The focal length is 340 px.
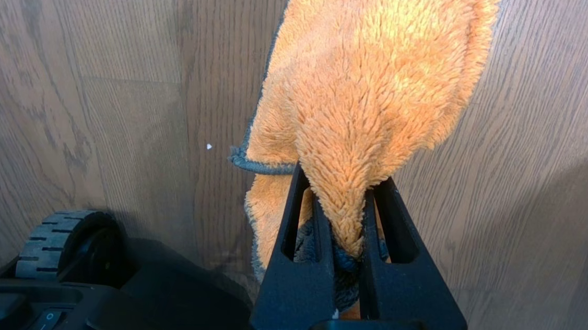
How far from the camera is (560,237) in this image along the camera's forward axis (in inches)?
19.25

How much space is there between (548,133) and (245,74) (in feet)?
1.34

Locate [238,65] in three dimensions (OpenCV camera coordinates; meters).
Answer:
(-0.069, -0.123, 0.415)

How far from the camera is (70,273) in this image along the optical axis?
41.1 cm

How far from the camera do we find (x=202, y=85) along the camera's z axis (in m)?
0.43

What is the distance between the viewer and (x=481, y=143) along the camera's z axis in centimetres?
44.0

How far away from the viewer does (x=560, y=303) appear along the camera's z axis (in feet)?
1.77

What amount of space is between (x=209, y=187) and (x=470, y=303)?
1.567 feet

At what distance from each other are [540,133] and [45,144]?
67.9cm

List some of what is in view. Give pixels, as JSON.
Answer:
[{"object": "fuzzy orange cloth", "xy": [373, 70]}, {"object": "dark grey hem", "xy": [258, 166]}]

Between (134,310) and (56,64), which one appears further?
(56,64)

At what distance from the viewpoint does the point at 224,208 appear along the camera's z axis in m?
0.50

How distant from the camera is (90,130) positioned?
0.46 m

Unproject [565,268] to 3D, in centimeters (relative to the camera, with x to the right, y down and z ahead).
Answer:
(43.9, 16.8, 51.0)

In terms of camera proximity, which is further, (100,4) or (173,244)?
(173,244)

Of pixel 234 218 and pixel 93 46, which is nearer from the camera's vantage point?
pixel 93 46

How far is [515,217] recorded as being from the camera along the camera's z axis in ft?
1.58

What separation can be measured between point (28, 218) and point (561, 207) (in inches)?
31.87
